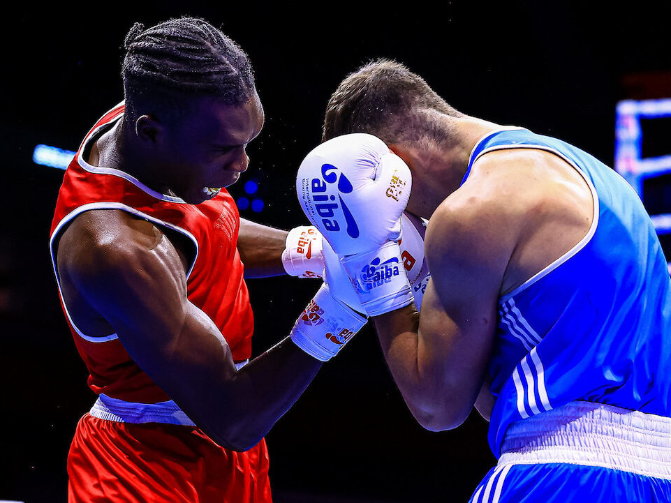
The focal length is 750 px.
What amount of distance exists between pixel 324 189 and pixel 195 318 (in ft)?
1.48

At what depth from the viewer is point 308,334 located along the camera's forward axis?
6.34 ft

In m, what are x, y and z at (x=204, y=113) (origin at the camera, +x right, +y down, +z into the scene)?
(-0.33, -0.35, 1.91)

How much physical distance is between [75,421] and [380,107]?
5603mm

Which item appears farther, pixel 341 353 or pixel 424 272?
pixel 341 353

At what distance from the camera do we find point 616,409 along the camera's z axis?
5.04ft

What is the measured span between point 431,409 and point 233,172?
841 mm

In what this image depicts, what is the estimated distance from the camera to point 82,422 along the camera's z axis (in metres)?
2.14

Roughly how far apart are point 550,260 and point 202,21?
3.86 feet

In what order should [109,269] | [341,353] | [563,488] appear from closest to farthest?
[563,488] → [109,269] → [341,353]

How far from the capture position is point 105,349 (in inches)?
77.8

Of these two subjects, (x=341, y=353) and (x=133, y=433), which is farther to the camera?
(x=341, y=353)

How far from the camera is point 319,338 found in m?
1.92

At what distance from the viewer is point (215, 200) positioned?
2263mm

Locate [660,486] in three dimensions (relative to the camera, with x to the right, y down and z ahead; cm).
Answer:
(68, 49, 153)

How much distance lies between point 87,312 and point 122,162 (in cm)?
40

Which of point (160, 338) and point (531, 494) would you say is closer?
point (531, 494)

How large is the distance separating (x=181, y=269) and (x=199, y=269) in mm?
134

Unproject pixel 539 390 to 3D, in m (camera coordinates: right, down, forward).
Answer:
(0.42, 0.28, 1.51)

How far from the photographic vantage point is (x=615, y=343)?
152 cm

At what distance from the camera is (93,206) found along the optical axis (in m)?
1.87

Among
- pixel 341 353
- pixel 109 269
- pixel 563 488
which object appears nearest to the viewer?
pixel 563 488

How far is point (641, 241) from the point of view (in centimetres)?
165
